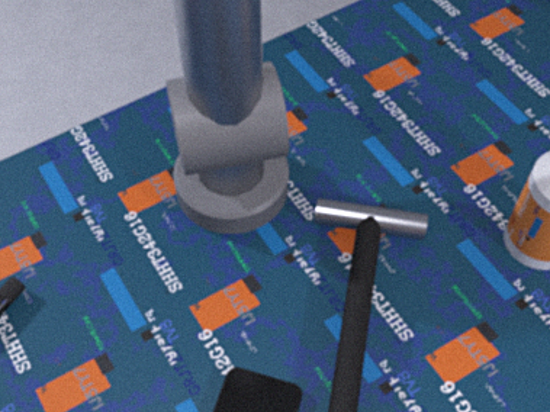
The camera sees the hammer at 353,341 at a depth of 66 cm.
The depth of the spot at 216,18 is 56 cm.
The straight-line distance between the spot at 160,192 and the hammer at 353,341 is 27 cm.
